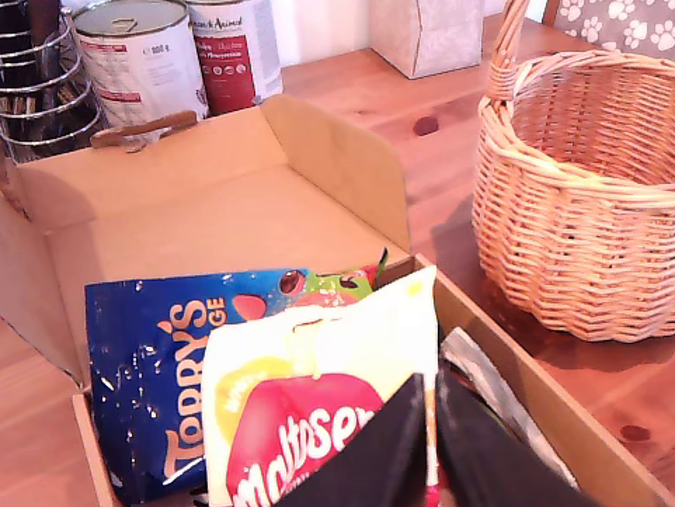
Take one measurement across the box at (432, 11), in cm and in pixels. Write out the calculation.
Real span ≈ 13.6 cm
Opposite edges: (370, 9), (482, 14)
Span in pixels = √((482 - 370)² + (14 - 9)²) = 112 px
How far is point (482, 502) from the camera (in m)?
0.08
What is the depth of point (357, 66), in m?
0.77
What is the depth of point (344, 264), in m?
0.39
